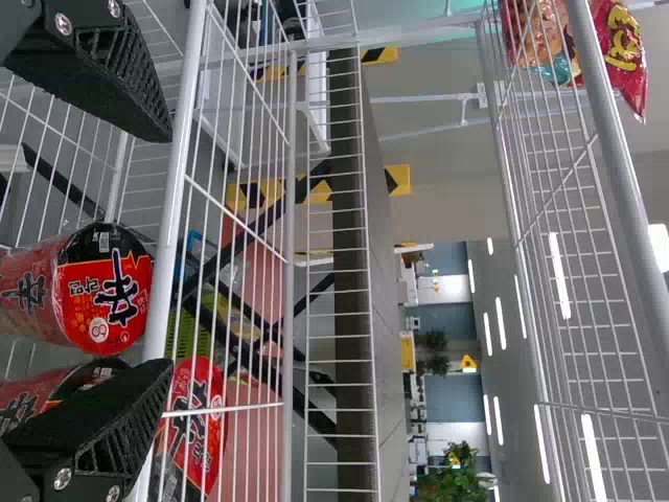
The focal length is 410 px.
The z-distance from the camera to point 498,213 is 6.2 feet.
